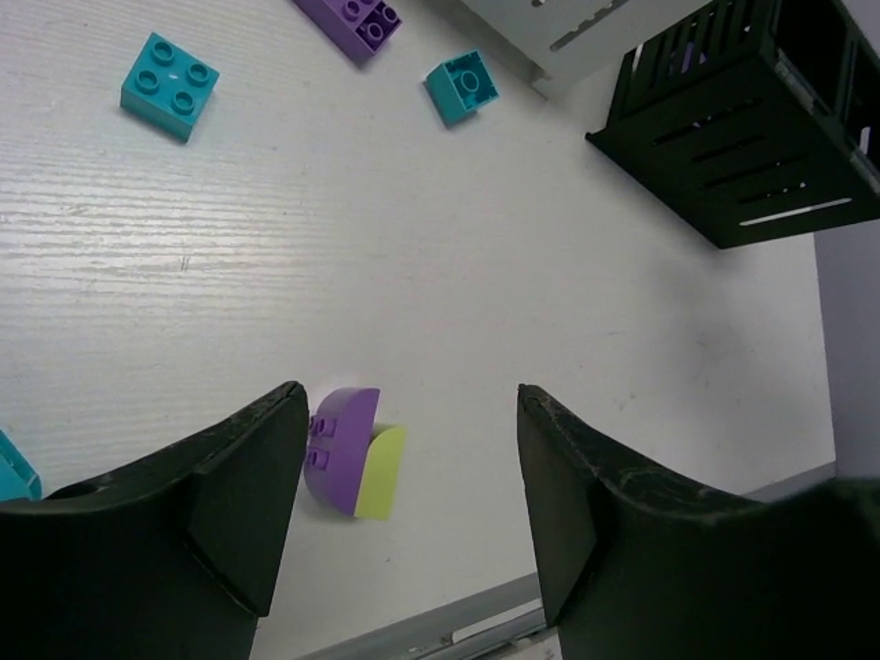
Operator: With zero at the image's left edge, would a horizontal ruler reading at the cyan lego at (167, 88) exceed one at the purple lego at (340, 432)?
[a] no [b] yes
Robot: a
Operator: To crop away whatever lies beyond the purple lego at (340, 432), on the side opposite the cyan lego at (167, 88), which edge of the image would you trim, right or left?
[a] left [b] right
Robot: b
